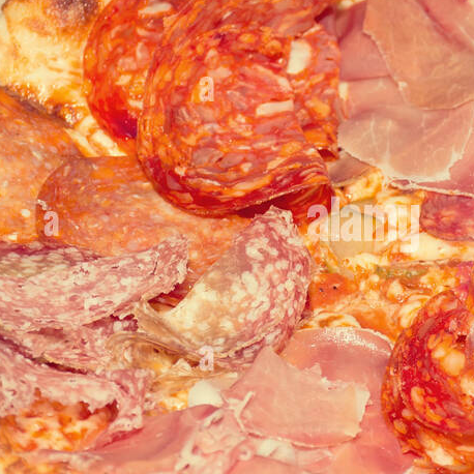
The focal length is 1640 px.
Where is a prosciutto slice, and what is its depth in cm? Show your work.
Location: (270, 436)
Edge pixels: (90, 473), (376, 397)
Apparent span = √((376 - 90)² + (473 - 397)²) = 296 px
Actual span ≈ 7.5 cm
Distance = focal length × actual span / apparent span = 1640 × 7.5 / 296 = 41.6 cm
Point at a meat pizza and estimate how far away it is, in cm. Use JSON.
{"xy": [403, 271], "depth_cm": 48.9}
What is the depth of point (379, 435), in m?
0.429
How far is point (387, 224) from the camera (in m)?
0.500
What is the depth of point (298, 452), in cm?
41.5
